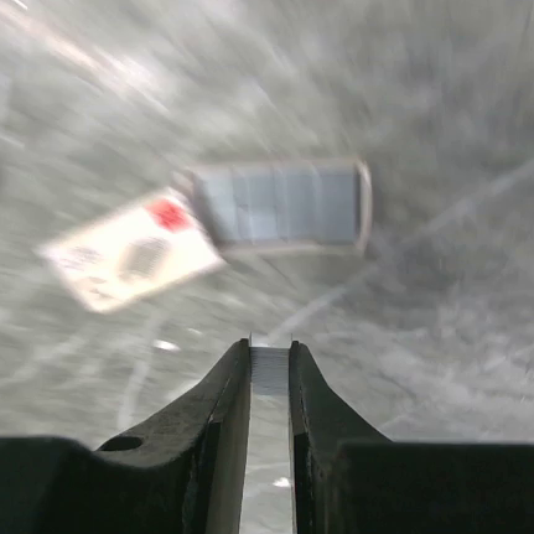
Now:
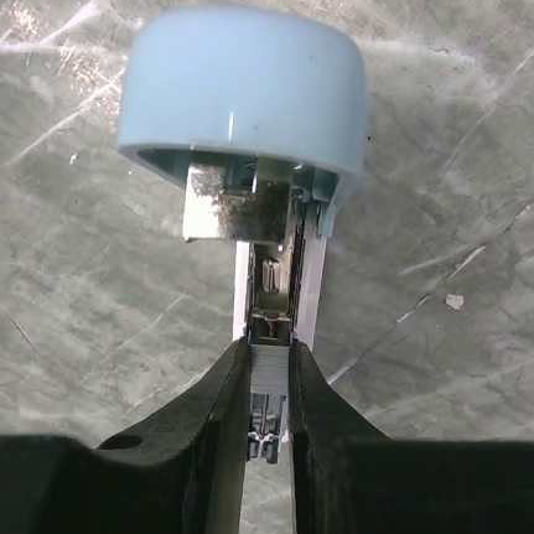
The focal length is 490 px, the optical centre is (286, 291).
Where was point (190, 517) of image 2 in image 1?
on the gripper
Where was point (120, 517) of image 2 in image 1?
on the gripper
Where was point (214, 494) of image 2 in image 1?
on the gripper
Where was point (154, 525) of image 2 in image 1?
on the gripper
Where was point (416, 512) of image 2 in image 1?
on the gripper
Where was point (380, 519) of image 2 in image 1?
on the gripper
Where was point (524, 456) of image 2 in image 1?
on the gripper
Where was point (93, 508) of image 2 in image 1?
on the gripper
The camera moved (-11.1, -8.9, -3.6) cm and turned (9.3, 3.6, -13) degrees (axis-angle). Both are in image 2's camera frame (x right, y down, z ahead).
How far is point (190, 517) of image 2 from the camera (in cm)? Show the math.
Match in image 1: it moves with the camera, so can't triangulate
Depth by eye ~ 5.9 cm
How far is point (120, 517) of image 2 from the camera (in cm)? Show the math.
Match in image 1: it moves with the camera, so can't triangulate
Depth by eye ~ 4.5 cm
